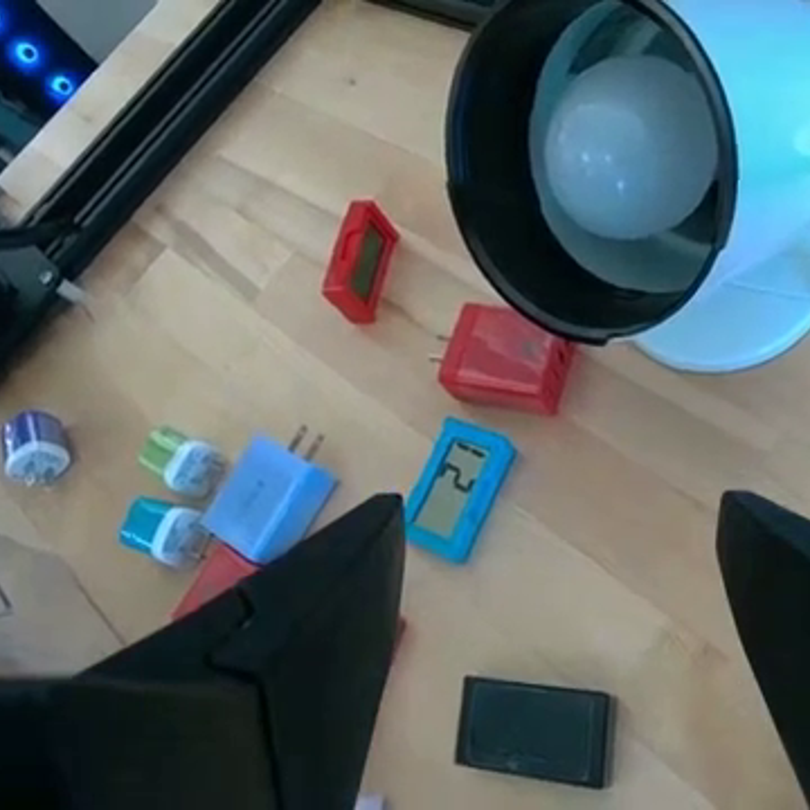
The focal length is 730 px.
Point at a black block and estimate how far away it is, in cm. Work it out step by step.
Location: (532, 732)
Opposite edges: (460, 723), (612, 741)
Size in pixels = √((612 − 460)² + (741 − 723)²) = 153 px
Physical size ≈ 6.3 cm
Depth = focal length × physical size ÷ size in pixels = 730 × 6.3 ÷ 153 = 30.1 cm
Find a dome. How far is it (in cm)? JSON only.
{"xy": [685, 167], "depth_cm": 23.0}
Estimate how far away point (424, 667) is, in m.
0.333
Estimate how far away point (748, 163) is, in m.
0.196
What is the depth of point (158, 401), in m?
0.461
